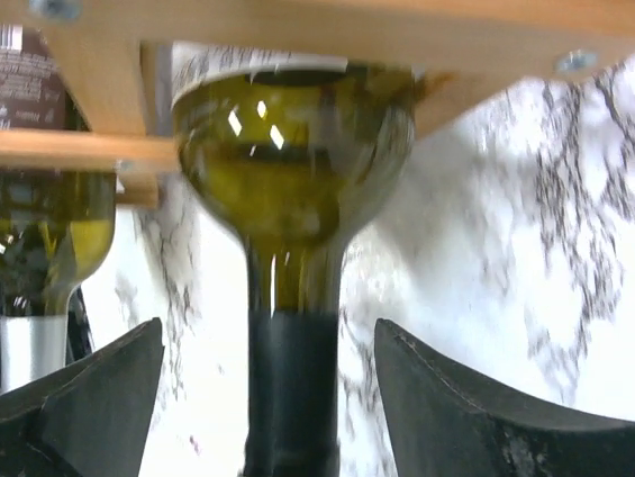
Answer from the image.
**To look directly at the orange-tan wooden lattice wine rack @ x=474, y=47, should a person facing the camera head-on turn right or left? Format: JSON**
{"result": "left"}

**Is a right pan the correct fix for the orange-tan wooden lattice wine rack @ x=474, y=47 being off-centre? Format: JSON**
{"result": "yes"}

